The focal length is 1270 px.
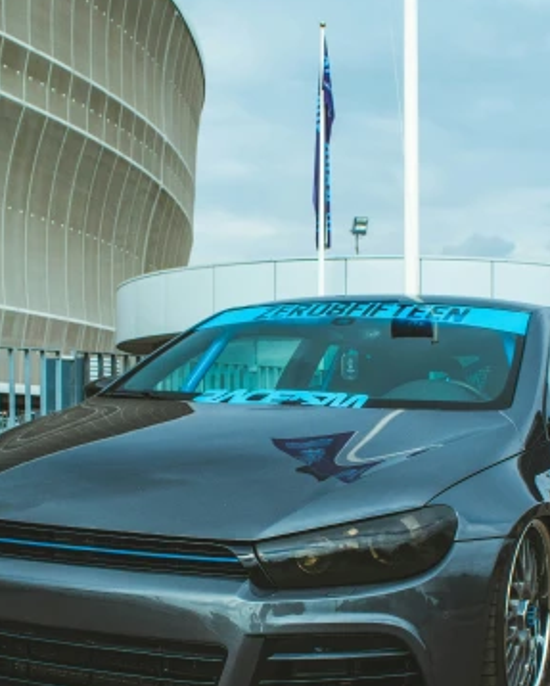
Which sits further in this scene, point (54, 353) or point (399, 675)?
point (54, 353)

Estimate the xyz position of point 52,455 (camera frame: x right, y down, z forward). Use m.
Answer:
(-0.66, 0.33, 3.77)

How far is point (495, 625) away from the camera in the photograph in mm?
3473

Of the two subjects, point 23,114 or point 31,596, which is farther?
point 23,114

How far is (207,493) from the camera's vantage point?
335 cm

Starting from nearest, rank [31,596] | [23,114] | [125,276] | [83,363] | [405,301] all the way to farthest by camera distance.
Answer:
[31,596] → [405,301] → [83,363] → [23,114] → [125,276]

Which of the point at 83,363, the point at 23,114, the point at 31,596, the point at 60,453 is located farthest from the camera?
the point at 23,114

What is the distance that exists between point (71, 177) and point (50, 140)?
6.53ft

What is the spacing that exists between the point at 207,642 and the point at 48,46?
42.4m

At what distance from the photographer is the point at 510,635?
12.1 ft

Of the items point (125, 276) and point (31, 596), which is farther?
point (125, 276)

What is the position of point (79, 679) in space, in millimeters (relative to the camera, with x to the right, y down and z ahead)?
(-498, 857, 3245)

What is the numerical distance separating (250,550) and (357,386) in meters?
1.40

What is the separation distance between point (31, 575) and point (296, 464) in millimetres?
775

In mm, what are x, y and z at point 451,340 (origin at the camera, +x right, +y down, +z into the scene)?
(647, -10, 4644)

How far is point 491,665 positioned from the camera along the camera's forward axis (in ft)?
11.5

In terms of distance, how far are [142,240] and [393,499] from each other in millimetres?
49276

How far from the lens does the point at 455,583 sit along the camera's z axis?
10.9 feet

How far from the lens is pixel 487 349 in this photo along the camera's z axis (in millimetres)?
4552

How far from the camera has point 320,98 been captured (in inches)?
782

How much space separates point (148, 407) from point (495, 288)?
2645 centimetres

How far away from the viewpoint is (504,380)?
4.35m

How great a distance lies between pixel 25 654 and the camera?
10.8 ft
